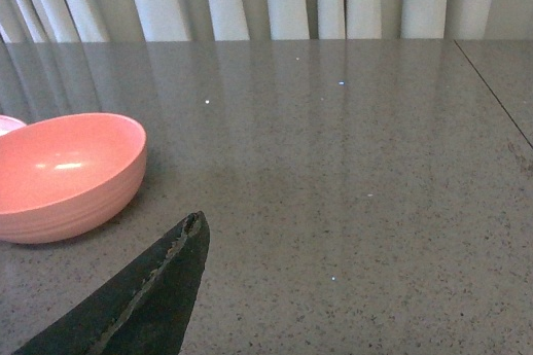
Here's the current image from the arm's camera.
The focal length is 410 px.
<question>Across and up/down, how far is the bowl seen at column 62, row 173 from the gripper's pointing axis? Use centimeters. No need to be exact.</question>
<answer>Left by 24 cm, down by 14 cm</answer>
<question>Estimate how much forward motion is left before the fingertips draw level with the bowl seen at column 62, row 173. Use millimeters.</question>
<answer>~206 mm</answer>
